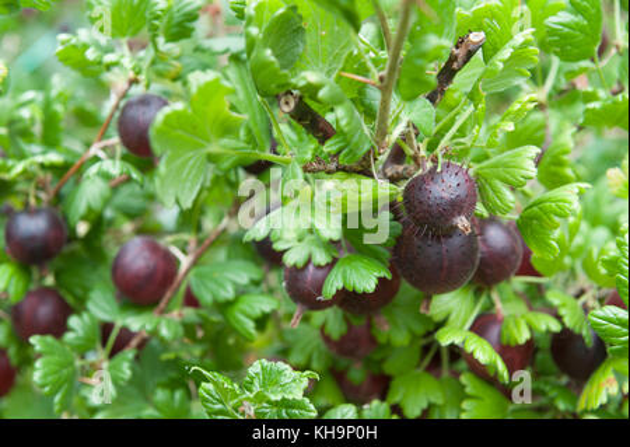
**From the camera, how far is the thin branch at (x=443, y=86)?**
19.9 cm.

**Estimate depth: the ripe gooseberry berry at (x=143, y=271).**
About 25.8 cm.

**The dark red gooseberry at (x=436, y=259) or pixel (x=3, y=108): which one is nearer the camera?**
Going with the dark red gooseberry at (x=436, y=259).

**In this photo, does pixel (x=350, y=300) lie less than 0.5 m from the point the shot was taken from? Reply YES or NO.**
YES

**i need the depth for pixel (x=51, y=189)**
Approximately 27.5 cm.

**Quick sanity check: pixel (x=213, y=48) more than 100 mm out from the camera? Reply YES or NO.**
YES

